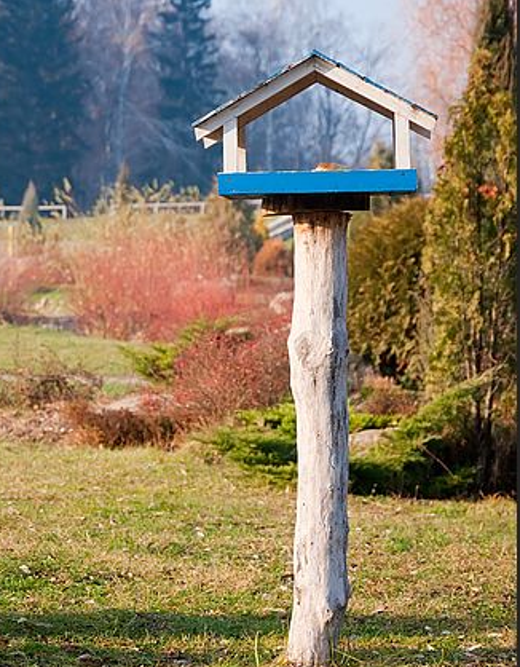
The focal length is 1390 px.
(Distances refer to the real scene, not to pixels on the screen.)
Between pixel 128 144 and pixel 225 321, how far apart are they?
1400 inches

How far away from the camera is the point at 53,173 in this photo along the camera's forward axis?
42653 mm

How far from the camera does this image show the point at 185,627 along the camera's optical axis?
571cm

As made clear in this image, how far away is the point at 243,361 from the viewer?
10.5 m

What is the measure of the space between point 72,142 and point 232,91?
8300 mm

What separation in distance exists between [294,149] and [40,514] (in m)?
41.7

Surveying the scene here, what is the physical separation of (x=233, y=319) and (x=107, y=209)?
13009 mm

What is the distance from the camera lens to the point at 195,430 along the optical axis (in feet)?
34.4

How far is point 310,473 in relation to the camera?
15.3ft

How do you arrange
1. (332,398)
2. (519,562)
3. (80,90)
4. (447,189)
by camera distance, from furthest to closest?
(80,90), (447,189), (332,398), (519,562)

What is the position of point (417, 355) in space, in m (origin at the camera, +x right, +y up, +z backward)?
(1.21, -0.17, -10.69)

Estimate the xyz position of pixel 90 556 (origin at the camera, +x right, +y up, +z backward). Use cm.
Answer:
(-85, -111, -695)

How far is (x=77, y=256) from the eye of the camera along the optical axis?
19830mm

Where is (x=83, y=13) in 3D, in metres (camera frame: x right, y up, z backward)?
(-6.06, 10.99, -47.87)

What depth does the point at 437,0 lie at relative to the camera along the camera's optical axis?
66.7 feet

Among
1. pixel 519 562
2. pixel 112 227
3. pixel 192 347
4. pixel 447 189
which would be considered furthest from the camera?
pixel 112 227

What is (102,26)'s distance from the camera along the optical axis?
4800 cm

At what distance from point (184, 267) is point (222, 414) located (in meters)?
7.59

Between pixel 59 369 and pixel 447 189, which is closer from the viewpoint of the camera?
pixel 447 189

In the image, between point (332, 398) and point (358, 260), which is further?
point (358, 260)

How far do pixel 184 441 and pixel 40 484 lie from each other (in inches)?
71.5

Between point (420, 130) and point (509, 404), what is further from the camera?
point (509, 404)

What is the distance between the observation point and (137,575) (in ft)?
21.7
